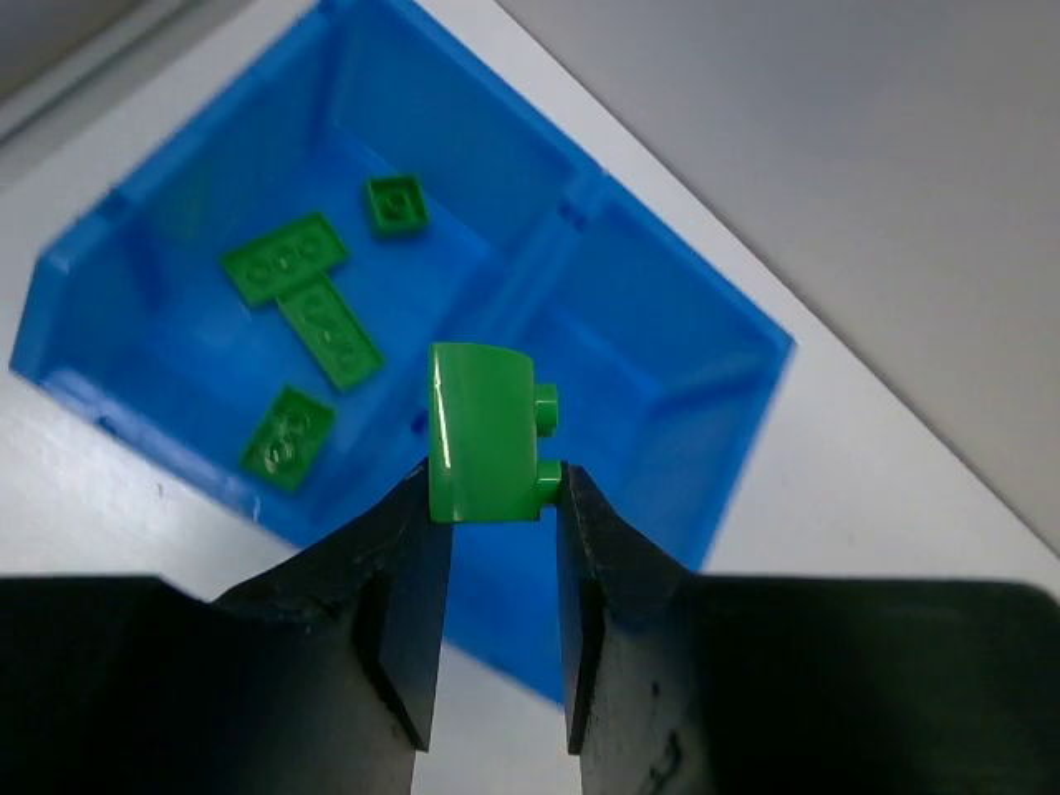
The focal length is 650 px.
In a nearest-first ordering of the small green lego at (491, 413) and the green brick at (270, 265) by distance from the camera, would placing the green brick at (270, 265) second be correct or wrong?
Correct.

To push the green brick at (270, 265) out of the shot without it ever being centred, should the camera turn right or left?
Right.

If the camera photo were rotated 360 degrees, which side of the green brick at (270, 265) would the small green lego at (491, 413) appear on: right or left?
Right.

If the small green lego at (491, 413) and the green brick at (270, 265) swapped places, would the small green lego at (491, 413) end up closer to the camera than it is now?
No.

